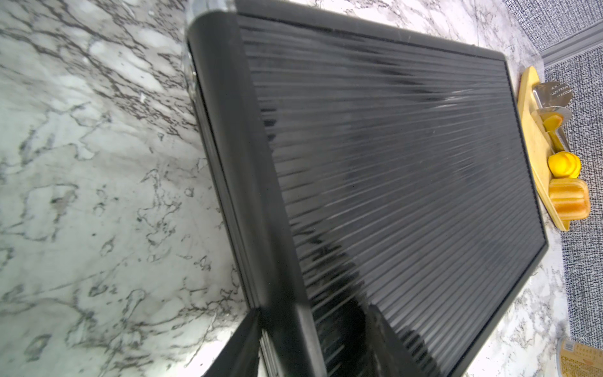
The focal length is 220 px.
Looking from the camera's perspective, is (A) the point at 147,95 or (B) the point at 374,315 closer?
(B) the point at 374,315

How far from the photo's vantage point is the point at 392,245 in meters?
0.101

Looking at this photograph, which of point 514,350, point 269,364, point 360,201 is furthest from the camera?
point 514,350

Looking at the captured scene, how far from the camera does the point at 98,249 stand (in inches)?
3.67

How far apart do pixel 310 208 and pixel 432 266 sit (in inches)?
3.15

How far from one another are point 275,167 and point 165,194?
2.61 inches

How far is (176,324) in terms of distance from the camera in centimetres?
10.4

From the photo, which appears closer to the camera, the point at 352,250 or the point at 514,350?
the point at 352,250

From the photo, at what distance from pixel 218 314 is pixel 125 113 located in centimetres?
10.3

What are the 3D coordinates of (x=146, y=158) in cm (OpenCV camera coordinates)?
(-7.4, -1.3, 10.4)

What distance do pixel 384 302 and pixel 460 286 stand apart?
0.208 ft

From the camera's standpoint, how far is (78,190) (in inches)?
3.63

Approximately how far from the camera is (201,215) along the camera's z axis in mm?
113

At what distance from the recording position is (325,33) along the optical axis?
9.3cm

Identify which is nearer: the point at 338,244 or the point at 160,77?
the point at 338,244

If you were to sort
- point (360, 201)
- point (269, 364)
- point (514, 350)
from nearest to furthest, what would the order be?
point (269, 364) < point (360, 201) < point (514, 350)

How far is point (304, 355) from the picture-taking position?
2.68 inches

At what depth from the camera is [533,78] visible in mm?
459

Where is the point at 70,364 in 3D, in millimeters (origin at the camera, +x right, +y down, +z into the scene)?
(-92, 66, 86)

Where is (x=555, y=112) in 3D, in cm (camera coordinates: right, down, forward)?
(50.3, -14.1, 41.8)

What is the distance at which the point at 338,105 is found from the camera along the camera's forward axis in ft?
0.306

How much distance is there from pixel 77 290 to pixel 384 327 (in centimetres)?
12.1
